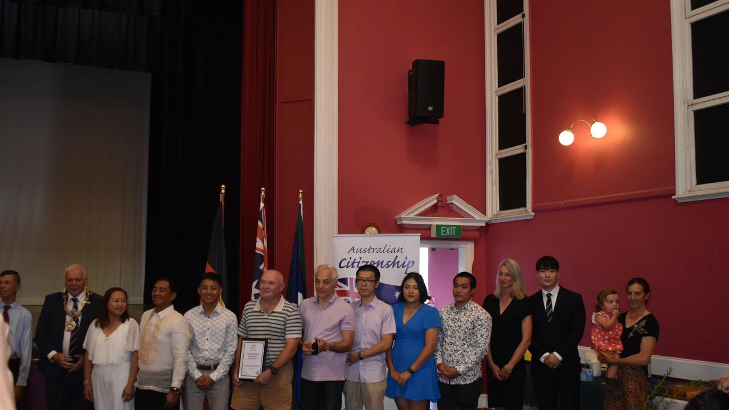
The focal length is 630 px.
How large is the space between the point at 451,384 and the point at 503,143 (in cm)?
387

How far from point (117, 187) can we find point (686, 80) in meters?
10.8

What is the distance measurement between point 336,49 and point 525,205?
2.81 metres

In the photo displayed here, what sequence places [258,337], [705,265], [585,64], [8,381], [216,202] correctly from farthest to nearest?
[216,202]
[585,64]
[705,265]
[258,337]
[8,381]

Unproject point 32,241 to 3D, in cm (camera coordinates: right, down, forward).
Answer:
(-657, 73, 1253)

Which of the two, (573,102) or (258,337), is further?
(573,102)

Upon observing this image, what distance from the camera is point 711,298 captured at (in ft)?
17.0

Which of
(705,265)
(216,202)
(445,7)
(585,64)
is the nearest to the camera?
(705,265)

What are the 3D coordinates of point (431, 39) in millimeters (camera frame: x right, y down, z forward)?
(817, -2003, 7680)

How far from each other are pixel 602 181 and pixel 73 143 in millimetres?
10268

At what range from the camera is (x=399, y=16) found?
24.7 ft

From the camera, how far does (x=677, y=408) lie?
477 cm

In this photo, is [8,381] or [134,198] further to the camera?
[134,198]

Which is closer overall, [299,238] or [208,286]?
[208,286]

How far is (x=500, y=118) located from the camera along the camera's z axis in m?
7.76

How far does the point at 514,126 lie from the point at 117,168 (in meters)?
8.63

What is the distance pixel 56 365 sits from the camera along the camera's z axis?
194 inches

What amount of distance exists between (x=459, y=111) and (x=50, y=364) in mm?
5179

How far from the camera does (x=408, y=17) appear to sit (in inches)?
299

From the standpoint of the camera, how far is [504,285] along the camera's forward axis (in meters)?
4.85

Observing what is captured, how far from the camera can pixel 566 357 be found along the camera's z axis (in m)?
4.61

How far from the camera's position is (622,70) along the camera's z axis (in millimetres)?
6152

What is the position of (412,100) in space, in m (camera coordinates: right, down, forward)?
(0.55, -1.19, 7.20)
